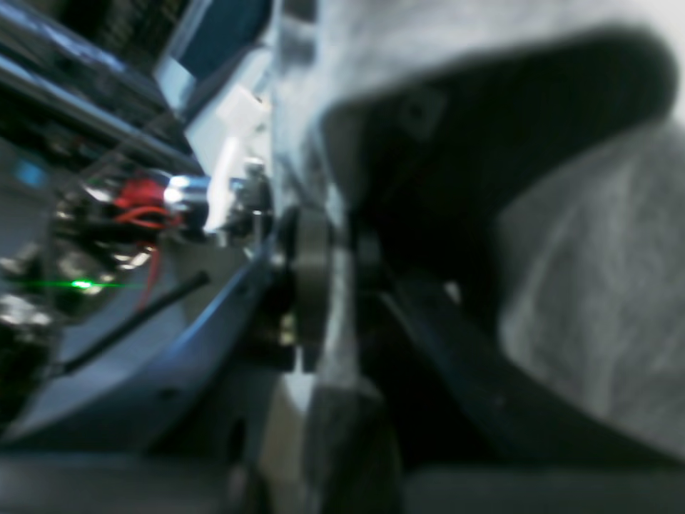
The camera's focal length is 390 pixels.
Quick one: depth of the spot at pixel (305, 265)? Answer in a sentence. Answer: The range from the camera to the spot at pixel (305, 265) is 0.093 metres.
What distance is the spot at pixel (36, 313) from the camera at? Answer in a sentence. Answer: The range from the camera to the spot at pixel (36, 313) is 0.296 metres.
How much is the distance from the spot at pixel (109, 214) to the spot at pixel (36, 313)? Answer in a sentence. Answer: The vector from the spot at pixel (109, 214) to the spot at pixel (36, 313) has a length of 0.097 metres.
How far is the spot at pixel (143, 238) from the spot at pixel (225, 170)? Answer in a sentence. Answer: The direct distance between the spot at pixel (143, 238) and the spot at pixel (225, 170) works out to 0.094 metres.
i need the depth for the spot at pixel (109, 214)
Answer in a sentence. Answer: The distance from the camera to the spot at pixel (109, 214) is 0.296 metres.
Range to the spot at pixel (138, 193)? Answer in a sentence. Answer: The range from the camera to the spot at pixel (138, 193) is 0.296 metres.
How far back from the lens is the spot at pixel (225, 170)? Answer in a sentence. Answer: The distance from the camera to the spot at pixel (225, 170) is 0.272 metres.
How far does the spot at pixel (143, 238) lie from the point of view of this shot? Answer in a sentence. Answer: Seen from the camera, the spot at pixel (143, 238) lies at a depth of 0.303 metres.
